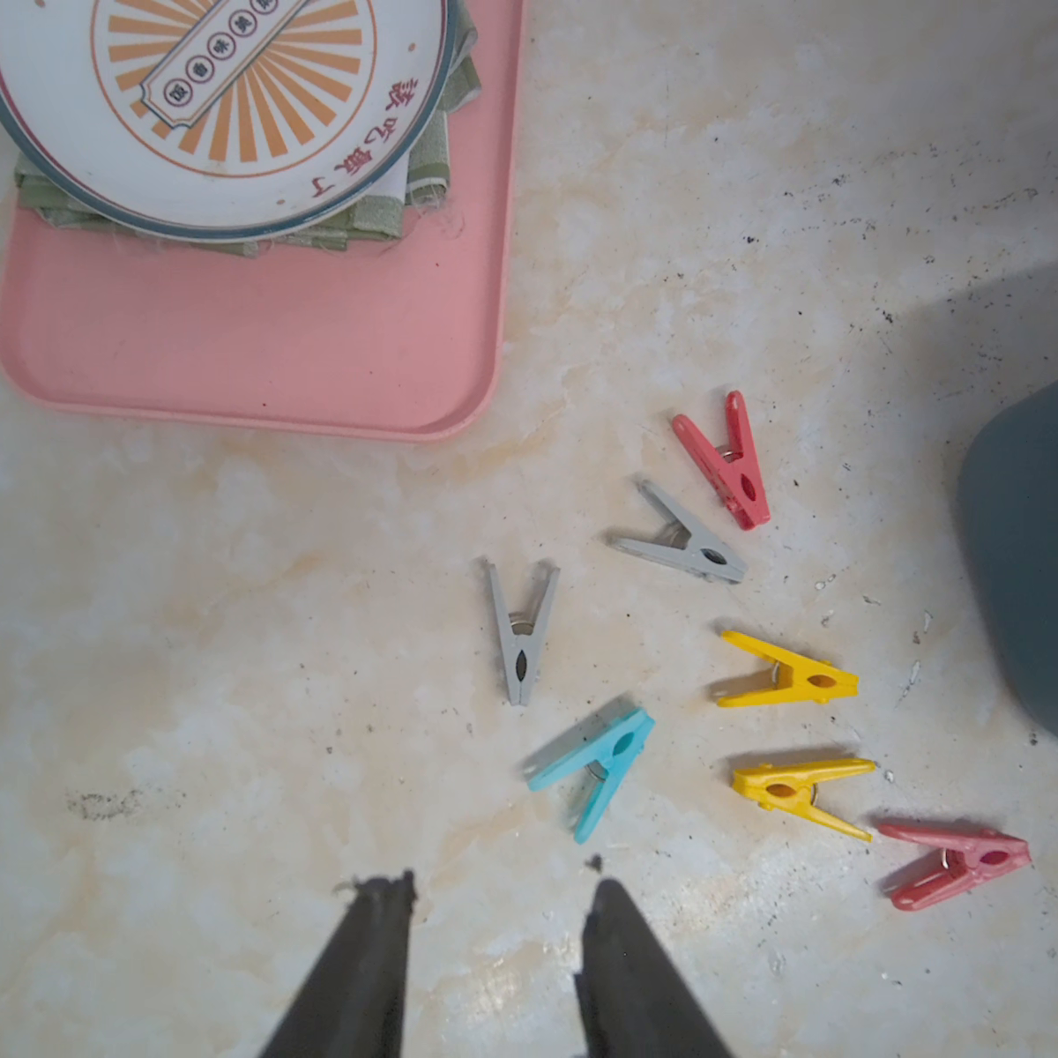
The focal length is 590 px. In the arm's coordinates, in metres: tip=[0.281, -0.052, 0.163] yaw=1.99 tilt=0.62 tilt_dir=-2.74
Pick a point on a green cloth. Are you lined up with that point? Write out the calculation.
Green cloth: pixel (368, 218)
Where the gripper would land if lowered vertically: (470, 745)
Gap right in the image ≈ -0.044 m
Gap up in the image ≈ 0.211 m
Image right, in the arm's axes = (cos(yaw), sin(yaw)) = (cos(1.99), sin(1.99)) = (-0.407, 0.913)
Image up, in the arm's axes = (-sin(yaw), cos(yaw)) = (-0.913, -0.407)
Move = gap right × image right + gap up × image up = -0.044 × (-0.407, 0.913) + 0.211 × (-0.913, -0.407) = (-0.175, -0.126) m
Goal = tip + move = (0.281, -0.052) + (-0.175, -0.126) = (0.106, -0.178) m
Length of the move = √((-0.175)² + (-0.126)²) = 0.216 m
Lined up (within 0.02 m)? 0.216 ≥ 0.02, so no
